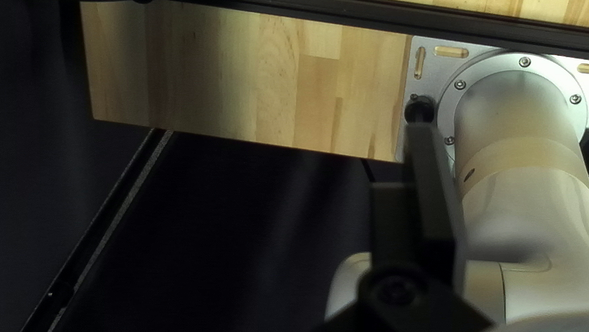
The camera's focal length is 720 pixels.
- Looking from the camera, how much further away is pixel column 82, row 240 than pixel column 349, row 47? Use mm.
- Pixel column 82, row 240 is farther by 253 millimeters.
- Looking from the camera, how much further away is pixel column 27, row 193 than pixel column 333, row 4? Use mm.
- Pixel column 27, row 193 is farther by 155 millimeters.
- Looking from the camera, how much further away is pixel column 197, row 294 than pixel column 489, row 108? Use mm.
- Pixel column 197, row 294 is farther by 312 millimeters.
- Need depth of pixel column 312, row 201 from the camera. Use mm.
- 940 millimeters or so.
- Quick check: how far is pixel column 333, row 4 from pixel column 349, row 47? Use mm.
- They're about 44 millimeters apart.
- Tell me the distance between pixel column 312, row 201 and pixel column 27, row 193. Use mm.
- Straight line: 356 millimeters.
